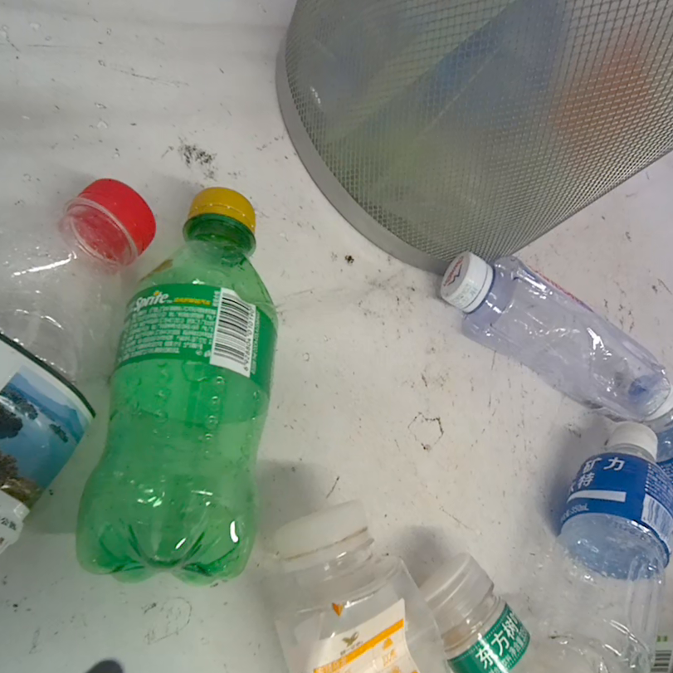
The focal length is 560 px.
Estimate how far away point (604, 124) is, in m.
0.260
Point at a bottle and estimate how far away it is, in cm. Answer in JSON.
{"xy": [171, 490], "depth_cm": 19.0}
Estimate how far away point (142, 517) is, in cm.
18.6
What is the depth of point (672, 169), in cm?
68.1
